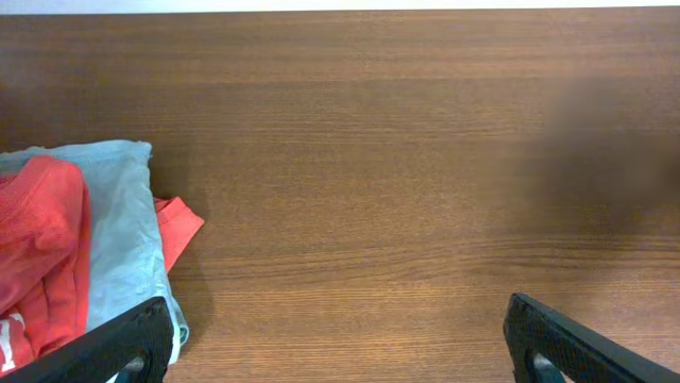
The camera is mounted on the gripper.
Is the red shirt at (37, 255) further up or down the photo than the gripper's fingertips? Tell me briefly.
The red shirt at (37, 255) is further up in the photo.
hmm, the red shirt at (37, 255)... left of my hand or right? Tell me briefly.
Left, as far as I can tell.
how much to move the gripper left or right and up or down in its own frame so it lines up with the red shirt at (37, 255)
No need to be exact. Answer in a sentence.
Move 24 centimeters to the left and 9 centimeters down.
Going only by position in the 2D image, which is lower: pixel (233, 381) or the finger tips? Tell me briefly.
Pixel (233, 381) is lower in the 2D image.
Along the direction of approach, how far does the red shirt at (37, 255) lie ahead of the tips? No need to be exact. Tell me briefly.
Still 15 centimeters.
